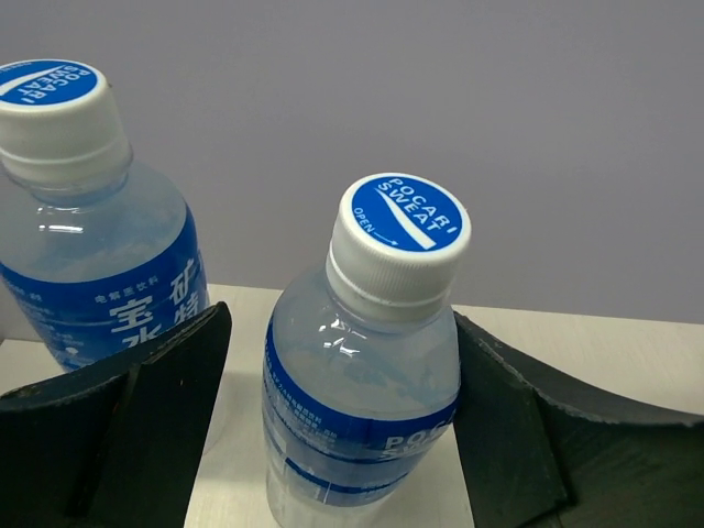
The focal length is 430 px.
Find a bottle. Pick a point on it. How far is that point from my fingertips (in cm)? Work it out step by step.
Where the fingertips would meet: at (333, 318), depth ≈ 14.9 cm
Bottle: at (360, 389), depth ≈ 10.7 cm
Ahead = object depth − fingertip depth = 10.7 − 14.9 = -4.2 cm
Right of the fingertips ≈ 0.8 cm
Down from the fingertips ≈ 1.3 cm
Distance = √(ahead² + right² + down²) = √((-4.2)² + 0.8² + 1.3²) = 4.5 cm
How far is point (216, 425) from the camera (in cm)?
24.9
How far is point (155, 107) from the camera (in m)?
0.249
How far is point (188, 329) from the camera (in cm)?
11.8
